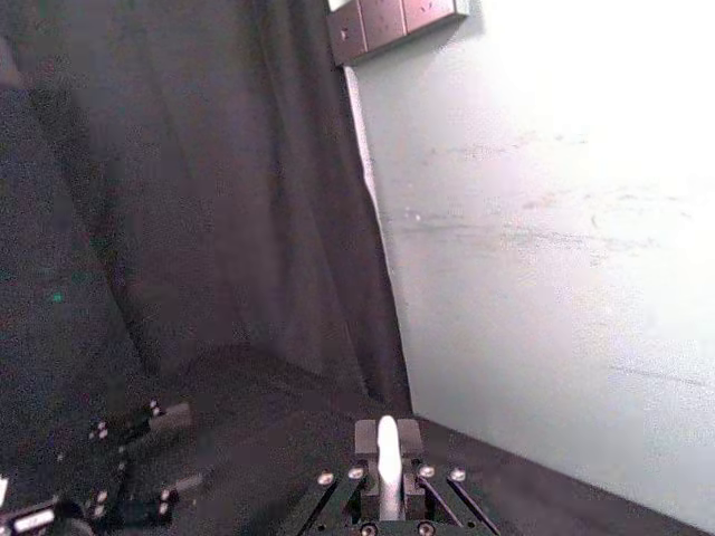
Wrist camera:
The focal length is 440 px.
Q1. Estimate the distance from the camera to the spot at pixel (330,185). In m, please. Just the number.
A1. 0.859

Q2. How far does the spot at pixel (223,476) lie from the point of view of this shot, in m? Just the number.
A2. 0.489

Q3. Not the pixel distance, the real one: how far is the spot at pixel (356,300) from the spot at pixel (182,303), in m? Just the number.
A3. 0.336

